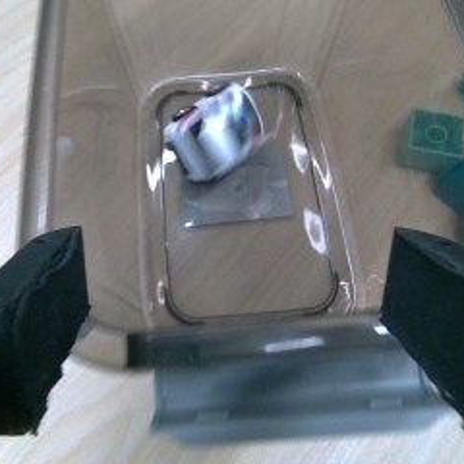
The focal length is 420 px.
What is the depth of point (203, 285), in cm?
25.5
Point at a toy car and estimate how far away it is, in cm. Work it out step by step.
Pixel: (215, 132)
Edges: (179, 157), (253, 109)
Size in pixels = sqrt((253 - 179)^2 + (157 - 109)^2) = 88 px
True size ≈ 5.6 cm
Distance from the camera = focal length * true size / size in pixels = 420 * 5.6 / 88 = 26.7 cm
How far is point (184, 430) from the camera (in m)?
0.14
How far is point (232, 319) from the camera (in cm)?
24.6
